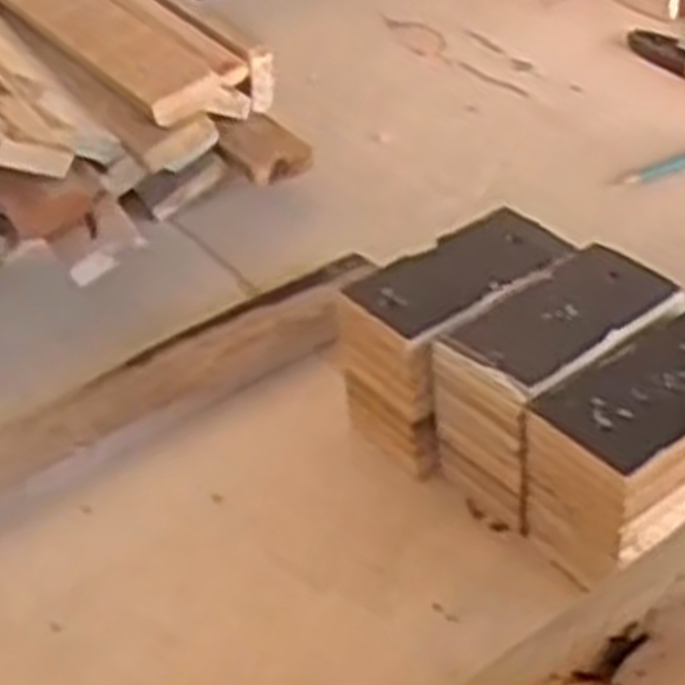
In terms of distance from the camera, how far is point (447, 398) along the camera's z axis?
2.093 feet

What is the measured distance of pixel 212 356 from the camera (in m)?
0.744

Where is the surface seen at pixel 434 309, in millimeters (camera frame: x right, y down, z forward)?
(46, -17, 647)

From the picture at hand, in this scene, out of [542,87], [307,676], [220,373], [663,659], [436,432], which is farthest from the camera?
[542,87]

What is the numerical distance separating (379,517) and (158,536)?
0.363ft

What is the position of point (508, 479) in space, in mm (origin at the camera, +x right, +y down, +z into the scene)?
(80, 66, 630)

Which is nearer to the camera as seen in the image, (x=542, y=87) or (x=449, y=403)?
(x=449, y=403)

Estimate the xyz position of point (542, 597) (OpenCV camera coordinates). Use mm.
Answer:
(92, 117, 608)

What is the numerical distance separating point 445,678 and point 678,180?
42.8 cm

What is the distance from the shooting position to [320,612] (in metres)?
0.617

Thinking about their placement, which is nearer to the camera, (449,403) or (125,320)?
(449,403)

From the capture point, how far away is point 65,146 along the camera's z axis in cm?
77.8

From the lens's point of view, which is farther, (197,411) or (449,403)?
(197,411)

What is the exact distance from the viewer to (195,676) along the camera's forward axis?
592 millimetres

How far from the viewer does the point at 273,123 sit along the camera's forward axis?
0.902 meters

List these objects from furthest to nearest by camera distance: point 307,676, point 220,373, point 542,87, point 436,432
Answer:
point 542,87, point 220,373, point 436,432, point 307,676

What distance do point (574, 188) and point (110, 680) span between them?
1.502 ft

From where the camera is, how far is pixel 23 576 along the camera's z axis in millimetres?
644

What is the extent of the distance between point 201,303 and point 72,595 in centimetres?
23.2

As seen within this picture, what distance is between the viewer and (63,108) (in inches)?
32.47

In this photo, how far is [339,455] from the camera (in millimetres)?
695

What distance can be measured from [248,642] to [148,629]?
48 mm

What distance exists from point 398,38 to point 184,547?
1.801 feet
